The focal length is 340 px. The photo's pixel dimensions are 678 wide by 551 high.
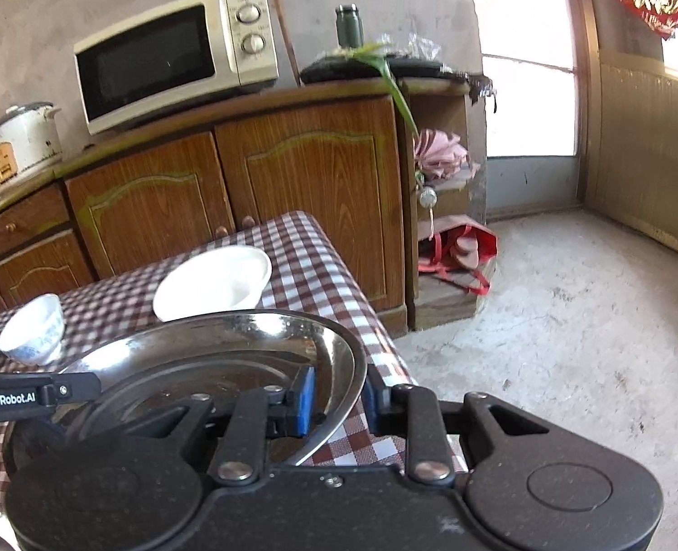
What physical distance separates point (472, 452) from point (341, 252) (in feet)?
2.348

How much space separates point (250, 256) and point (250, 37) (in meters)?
0.506

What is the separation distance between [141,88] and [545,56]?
1832mm

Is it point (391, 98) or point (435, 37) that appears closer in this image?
point (391, 98)

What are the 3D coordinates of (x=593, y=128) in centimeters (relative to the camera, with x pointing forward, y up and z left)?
(137.7, 85.8, -144.4)

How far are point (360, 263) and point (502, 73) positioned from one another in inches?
51.16

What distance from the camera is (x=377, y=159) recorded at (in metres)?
0.691

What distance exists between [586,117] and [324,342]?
6.887ft

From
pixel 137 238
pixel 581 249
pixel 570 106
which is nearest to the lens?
pixel 137 238

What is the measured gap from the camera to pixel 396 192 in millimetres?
738

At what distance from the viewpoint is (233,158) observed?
628 mm

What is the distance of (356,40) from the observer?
74.5 cm

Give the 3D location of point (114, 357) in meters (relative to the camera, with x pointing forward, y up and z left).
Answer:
(0.185, -0.053, 0.151)

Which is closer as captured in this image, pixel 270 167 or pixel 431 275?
pixel 270 167

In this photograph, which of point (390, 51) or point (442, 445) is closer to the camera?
point (442, 445)

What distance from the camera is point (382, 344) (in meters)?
0.327

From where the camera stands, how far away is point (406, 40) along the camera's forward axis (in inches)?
33.58

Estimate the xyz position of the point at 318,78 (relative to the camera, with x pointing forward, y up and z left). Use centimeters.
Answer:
(68.1, 45.4, 4.4)

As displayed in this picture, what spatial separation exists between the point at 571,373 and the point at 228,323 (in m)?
0.909

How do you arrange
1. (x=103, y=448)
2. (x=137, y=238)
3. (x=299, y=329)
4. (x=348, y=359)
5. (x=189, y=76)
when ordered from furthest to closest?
(x=137, y=238) > (x=189, y=76) > (x=299, y=329) > (x=348, y=359) > (x=103, y=448)

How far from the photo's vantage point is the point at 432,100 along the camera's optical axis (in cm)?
98.5

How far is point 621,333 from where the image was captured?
797 millimetres

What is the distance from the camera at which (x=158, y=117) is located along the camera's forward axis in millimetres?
639
